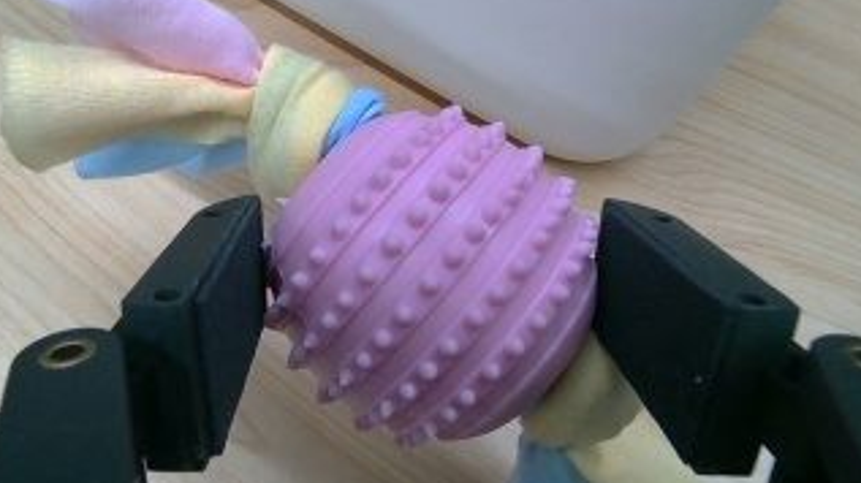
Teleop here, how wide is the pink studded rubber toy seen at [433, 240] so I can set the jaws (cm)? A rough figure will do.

Around 5 cm.

